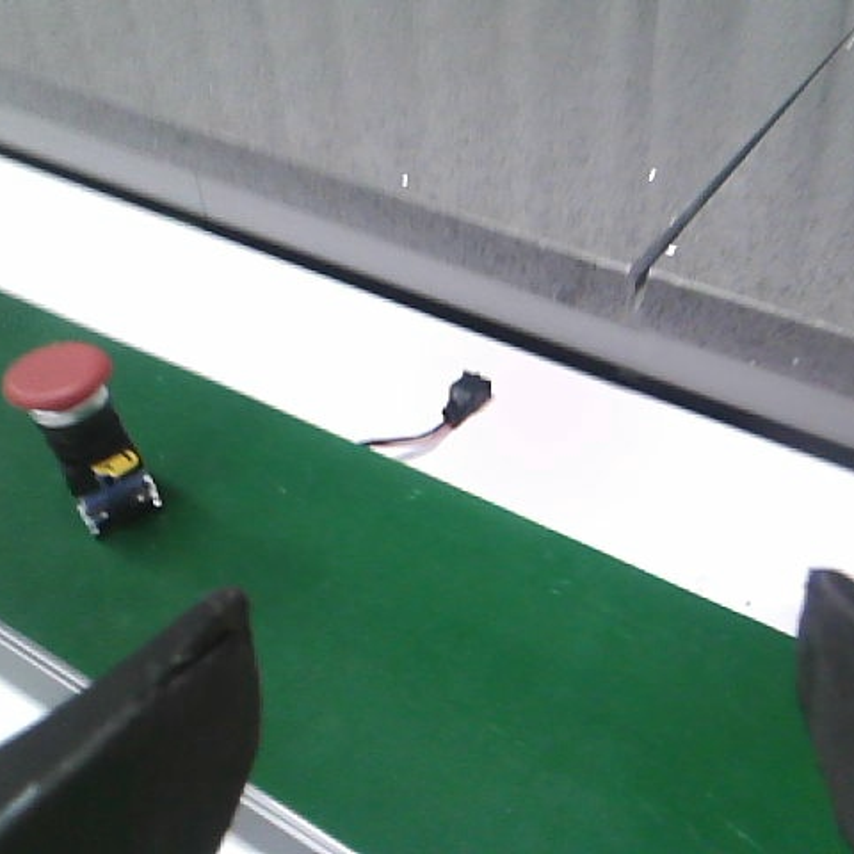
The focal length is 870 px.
In the left-right direction, the red button at (52, 378) is displaced from the claw by 17.8 cm to the left.
The depth of the red button at (52, 378) is 32.9 cm.
